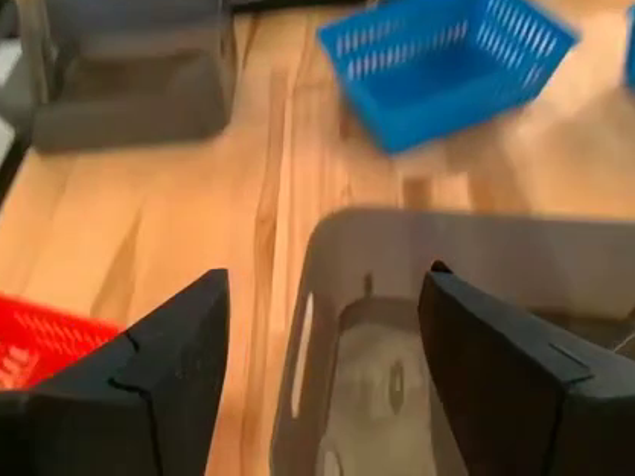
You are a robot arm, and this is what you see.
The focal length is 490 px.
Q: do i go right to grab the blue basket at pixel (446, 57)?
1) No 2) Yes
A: 2)
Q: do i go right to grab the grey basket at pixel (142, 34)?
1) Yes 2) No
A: 2)
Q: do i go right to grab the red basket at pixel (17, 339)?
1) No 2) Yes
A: 1)
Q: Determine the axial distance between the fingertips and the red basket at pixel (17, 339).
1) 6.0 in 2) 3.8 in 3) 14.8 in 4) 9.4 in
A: 1)
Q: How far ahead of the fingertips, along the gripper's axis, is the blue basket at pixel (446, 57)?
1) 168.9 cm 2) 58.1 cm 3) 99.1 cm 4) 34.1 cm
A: 4)
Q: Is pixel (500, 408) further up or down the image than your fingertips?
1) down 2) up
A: 1)
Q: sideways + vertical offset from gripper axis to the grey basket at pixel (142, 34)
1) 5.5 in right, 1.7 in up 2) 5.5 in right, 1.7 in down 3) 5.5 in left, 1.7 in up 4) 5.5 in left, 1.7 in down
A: 3)
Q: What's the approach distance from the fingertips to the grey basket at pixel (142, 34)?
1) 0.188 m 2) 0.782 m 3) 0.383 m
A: 3)
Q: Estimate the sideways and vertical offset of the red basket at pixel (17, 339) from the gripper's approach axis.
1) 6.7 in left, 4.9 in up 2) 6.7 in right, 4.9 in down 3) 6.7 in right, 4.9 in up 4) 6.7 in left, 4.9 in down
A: 4)
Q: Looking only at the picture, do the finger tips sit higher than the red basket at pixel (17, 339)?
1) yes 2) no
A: 1)
